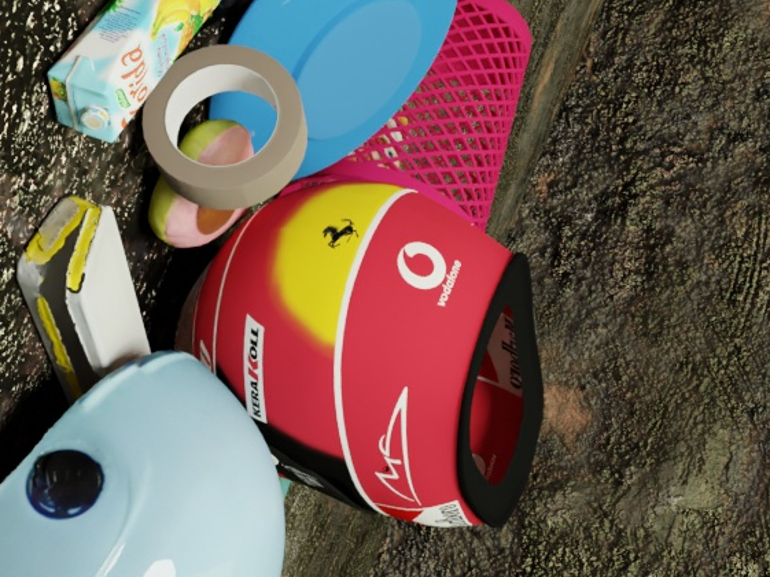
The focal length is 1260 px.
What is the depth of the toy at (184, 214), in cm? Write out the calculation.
Opposite edges: (241, 124), (171, 246)
Actual size ~ 9.1 cm
Size in the image = sqrt((241 - 171)**2 + (246 - 124)**2) = 141 px
Depth = focal length * actual size / size in the image = 1260 * 9.1 / 141 = 81.3 cm
